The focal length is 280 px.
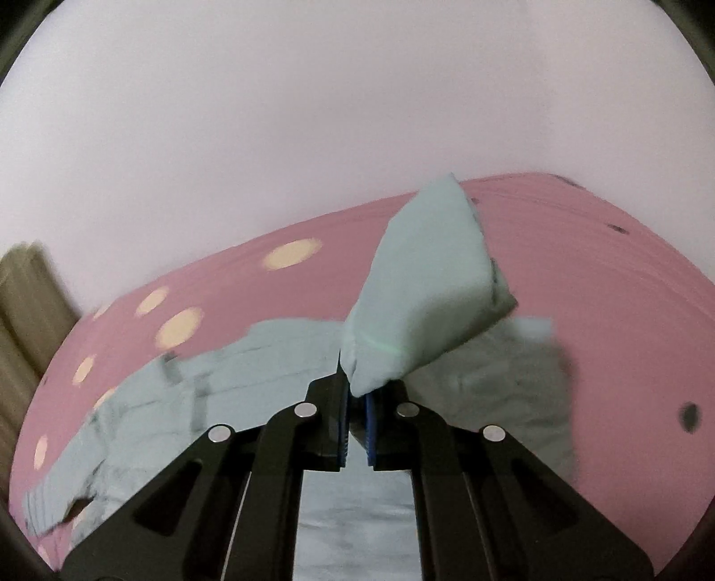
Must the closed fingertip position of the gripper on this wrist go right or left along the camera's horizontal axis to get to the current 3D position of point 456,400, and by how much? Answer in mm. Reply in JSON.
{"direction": "right", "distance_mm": 93}

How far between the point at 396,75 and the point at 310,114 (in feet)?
0.71

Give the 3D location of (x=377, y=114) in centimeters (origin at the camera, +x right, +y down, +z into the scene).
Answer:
(4.7, -40.2, 53.1)

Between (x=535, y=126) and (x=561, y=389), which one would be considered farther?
(x=535, y=126)

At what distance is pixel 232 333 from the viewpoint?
1.290 feet

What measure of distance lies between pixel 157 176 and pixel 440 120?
721 millimetres

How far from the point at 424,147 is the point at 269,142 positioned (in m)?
0.36

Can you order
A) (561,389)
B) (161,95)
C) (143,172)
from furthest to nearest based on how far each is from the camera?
1. (143,172)
2. (161,95)
3. (561,389)

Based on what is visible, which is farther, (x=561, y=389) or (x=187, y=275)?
(x=187, y=275)

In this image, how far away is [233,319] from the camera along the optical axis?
42.3 centimetres

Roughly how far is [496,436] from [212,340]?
1.399ft

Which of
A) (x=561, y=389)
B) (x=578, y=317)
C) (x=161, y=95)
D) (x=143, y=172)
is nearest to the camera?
(x=561, y=389)

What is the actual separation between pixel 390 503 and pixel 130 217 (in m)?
0.87

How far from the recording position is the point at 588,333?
23.6cm

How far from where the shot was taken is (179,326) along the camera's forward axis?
0.45m

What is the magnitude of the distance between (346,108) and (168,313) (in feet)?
1.95

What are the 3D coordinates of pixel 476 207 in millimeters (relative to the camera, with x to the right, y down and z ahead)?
(255, -181, 530)

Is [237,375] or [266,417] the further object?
[237,375]

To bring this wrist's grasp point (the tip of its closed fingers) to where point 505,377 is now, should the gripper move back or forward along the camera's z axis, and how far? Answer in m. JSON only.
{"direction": "forward", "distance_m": 0.108}

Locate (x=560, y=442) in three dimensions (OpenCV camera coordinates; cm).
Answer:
(17.9, 13.2, 16.5)

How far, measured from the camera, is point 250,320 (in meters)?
0.41

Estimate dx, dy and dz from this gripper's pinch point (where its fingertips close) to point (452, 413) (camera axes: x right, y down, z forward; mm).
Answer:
(87, 75, 98)

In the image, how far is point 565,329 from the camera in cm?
25.4

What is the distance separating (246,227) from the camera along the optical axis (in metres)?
0.65

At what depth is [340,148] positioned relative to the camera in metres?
0.57

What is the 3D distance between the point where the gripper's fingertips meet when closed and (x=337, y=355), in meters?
0.17

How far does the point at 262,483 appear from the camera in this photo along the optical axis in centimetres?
5.1
